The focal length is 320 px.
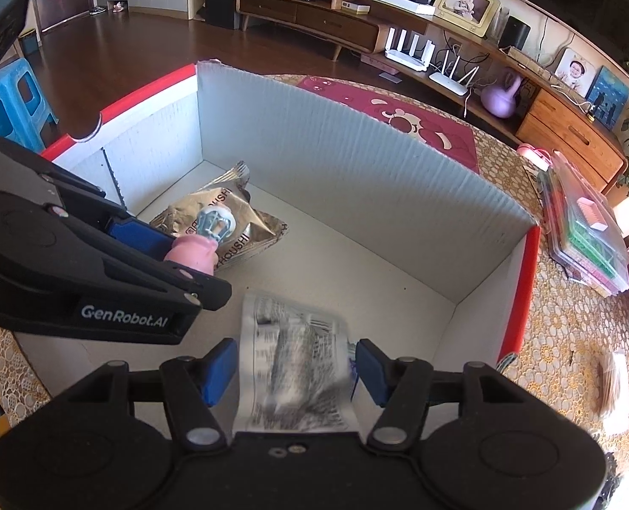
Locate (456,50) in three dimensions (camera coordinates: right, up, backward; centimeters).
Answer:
(79.8, 114.3, -136.3)

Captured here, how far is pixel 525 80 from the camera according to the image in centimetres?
107.3

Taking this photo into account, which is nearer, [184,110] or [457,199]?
[457,199]

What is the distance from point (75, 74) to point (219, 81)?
2.310 m

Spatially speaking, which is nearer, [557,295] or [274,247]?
[274,247]

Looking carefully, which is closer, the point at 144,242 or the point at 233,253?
the point at 144,242

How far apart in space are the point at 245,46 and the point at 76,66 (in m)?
1.332

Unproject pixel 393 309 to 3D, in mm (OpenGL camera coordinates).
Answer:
(60, -41, -232)

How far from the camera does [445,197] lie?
187 mm

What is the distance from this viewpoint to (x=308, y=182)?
246 millimetres

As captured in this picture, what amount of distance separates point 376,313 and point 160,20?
3406 millimetres

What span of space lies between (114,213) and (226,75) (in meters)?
0.139

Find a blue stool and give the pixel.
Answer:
(7, 105)

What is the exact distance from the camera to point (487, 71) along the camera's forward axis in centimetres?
127.3

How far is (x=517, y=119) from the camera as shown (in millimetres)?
1229

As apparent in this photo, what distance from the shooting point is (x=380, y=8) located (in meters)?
1.318

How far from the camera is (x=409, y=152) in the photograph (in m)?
0.182

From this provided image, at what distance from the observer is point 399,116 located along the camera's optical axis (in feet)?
1.230

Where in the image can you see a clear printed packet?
(301, 368)
